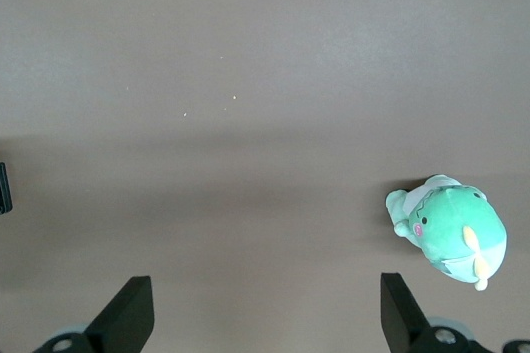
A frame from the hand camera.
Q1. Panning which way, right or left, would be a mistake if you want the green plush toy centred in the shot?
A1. left

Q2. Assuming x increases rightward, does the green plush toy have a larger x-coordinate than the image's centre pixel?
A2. yes

